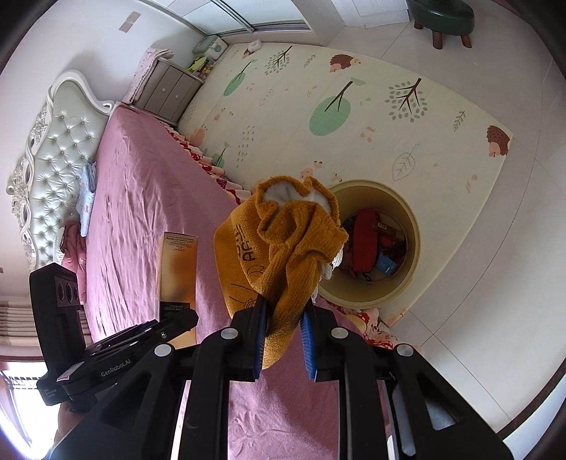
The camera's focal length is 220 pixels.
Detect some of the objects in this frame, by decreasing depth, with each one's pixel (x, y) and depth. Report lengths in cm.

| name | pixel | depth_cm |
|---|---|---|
| gray nightstand | [169, 90] | 116.4 |
| play mat | [334, 117] | 75.4 |
| red pouch | [365, 238] | 62.0 |
| beige round bin | [342, 289] | 52.7 |
| pink cloth | [148, 186] | 48.8 |
| gold cardboard box | [177, 253] | 17.9 |

